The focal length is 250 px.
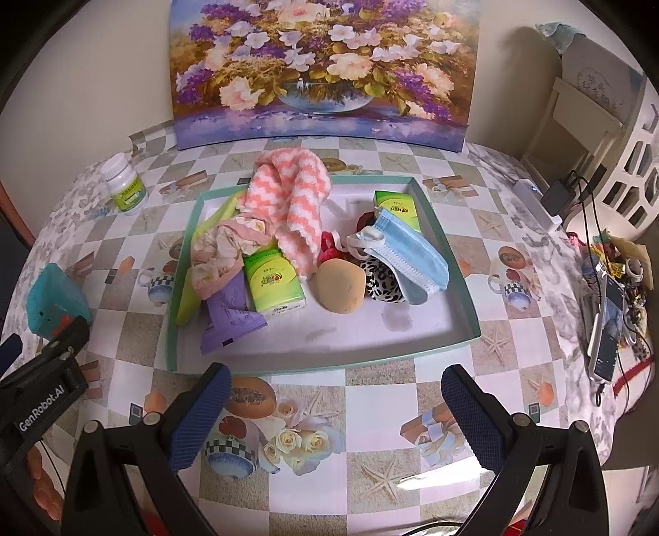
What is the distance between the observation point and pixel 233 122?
1.237 ft

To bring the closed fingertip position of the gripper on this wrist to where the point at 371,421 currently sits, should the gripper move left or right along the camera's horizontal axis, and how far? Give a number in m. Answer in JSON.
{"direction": "right", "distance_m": 0.032}

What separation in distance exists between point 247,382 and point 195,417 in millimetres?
148

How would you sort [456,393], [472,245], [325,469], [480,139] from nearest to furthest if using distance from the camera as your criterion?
[456,393], [325,469], [472,245], [480,139]

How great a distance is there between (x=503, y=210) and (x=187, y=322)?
0.477 meters

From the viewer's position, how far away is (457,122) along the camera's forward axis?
371mm

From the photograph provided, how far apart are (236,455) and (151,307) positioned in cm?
19.0

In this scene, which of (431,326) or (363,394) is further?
(431,326)

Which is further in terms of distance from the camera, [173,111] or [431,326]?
[173,111]

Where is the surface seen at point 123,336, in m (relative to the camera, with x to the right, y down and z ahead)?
(-0.249, 0.054, 0.219)

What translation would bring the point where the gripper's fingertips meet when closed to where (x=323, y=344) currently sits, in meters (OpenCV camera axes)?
(-0.010, 0.013, 0.100)

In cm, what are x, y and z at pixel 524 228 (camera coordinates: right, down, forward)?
(32.0, -10.4, 32.7)

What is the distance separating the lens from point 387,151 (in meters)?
0.389

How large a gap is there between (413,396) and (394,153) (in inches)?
15.09

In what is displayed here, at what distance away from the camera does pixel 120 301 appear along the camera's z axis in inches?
9.42

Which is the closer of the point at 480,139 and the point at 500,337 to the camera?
the point at 500,337

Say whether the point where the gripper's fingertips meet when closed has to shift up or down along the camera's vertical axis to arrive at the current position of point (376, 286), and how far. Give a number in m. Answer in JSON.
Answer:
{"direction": "up", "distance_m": 0.040}

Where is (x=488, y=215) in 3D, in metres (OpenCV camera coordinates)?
(0.244, -0.117, 0.331)

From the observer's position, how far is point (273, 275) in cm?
23.2

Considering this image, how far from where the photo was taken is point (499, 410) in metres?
0.066

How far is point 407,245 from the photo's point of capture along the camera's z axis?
8.47 inches

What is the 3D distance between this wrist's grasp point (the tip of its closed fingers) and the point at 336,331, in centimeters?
10.6

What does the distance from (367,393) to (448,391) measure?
0.126m

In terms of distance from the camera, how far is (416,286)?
0.191 meters

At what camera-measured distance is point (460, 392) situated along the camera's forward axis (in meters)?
0.086

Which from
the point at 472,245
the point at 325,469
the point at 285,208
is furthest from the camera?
the point at 472,245

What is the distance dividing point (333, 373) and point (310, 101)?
0.438 metres
